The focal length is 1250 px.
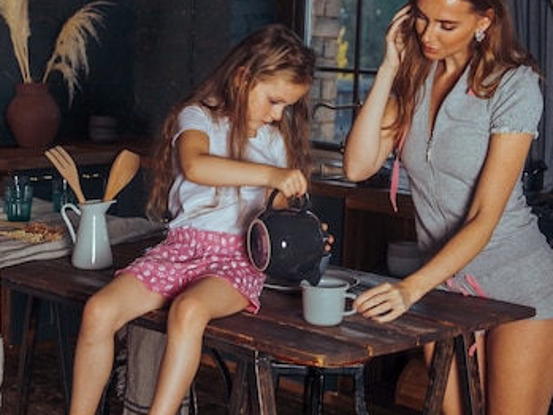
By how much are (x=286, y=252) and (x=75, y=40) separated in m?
3.56

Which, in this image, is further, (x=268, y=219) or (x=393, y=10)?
(x=393, y=10)

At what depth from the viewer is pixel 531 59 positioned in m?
2.96

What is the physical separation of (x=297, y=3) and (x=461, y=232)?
142 inches

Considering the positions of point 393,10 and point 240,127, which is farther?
point 393,10

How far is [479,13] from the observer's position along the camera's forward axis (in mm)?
2886

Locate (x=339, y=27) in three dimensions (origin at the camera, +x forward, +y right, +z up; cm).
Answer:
(624, 31, 89)

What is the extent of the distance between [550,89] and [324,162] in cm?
128

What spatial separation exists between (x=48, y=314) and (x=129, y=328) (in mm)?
2222

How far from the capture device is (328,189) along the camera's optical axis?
17.5 ft

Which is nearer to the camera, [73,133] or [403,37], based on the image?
[403,37]

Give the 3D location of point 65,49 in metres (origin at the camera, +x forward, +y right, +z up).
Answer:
(6.14, -1.04, 0.78)

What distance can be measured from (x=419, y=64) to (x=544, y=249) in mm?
544

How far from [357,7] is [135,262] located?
3.20m

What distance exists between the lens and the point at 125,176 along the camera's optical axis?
11.8 ft

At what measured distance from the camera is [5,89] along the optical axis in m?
6.24

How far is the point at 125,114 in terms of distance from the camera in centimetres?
678

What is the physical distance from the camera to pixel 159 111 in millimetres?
6666

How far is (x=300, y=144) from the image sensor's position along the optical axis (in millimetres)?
3543

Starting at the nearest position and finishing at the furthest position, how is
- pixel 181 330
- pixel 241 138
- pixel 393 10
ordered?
pixel 181 330 → pixel 241 138 → pixel 393 10

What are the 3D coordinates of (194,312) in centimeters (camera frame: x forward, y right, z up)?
(287, -19, -24)

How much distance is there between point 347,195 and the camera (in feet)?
17.3

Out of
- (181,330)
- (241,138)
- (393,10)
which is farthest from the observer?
(393,10)
